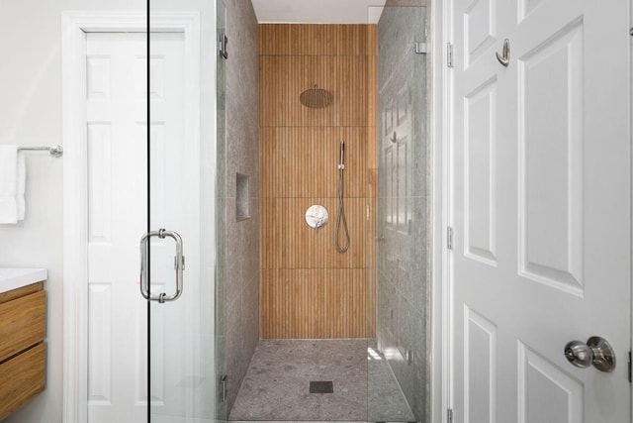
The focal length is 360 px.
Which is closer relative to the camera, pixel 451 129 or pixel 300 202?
pixel 451 129

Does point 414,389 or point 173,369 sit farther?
point 414,389

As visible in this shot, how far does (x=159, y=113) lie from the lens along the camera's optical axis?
1.20 m

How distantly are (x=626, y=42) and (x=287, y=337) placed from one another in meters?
2.85

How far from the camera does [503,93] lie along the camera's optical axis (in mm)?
1107

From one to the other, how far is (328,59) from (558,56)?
2.36m

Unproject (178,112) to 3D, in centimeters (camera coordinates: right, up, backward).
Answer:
(-48, 34, -126)

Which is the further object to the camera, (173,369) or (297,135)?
(297,135)

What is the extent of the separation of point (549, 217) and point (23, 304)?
216 centimetres

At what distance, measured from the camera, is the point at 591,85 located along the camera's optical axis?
29.9 inches

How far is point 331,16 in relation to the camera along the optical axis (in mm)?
2846

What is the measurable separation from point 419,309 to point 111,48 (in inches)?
81.6

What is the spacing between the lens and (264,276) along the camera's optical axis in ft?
10.0

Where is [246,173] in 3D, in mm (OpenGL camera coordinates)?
(-462, 249, -2414)

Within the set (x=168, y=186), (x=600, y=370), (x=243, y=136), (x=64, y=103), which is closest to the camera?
(x=600, y=370)

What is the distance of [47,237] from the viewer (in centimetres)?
191

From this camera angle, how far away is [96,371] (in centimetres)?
197

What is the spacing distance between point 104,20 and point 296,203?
68.7 inches

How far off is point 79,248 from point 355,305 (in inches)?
79.8

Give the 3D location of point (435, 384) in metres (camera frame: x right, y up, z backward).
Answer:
(0.52, -0.75, -1.59)

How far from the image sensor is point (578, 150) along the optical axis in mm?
805

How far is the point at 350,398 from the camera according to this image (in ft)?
7.00

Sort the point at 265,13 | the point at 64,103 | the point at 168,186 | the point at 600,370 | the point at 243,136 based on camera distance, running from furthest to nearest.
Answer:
the point at 265,13
the point at 243,136
the point at 64,103
the point at 168,186
the point at 600,370
